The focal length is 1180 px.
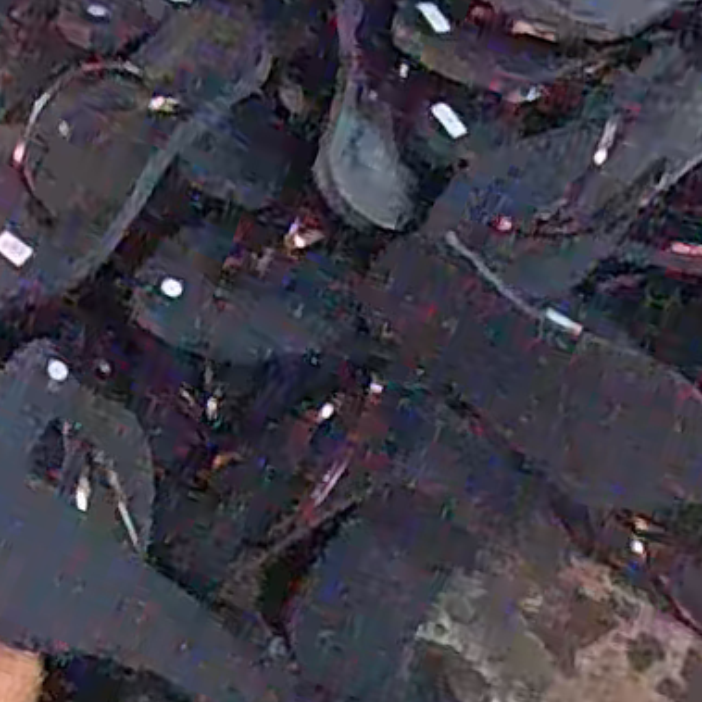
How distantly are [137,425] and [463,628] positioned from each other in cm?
23.0

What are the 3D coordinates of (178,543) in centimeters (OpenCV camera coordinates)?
(-10.1, 11.3, 68.8)

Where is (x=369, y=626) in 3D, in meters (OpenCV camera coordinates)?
(0.011, 0.164, 0.697)

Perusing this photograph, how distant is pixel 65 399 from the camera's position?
682 mm

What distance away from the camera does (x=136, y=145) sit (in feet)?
2.34

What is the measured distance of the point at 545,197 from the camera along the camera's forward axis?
29.30 inches

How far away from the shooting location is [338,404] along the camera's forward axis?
717mm

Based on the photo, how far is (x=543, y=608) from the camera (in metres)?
0.71

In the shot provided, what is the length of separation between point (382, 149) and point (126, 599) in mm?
313

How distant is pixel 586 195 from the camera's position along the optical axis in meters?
0.74

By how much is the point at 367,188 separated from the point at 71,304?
0.19 metres

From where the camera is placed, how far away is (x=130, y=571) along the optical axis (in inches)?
26.66

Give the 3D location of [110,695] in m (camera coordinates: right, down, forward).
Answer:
(-0.135, 0.193, 0.653)

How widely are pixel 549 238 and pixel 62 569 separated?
0.35m

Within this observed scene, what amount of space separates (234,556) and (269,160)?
24.1 centimetres

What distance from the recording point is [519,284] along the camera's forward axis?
0.74 m

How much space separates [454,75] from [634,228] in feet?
0.49

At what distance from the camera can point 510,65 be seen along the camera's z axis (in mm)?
755
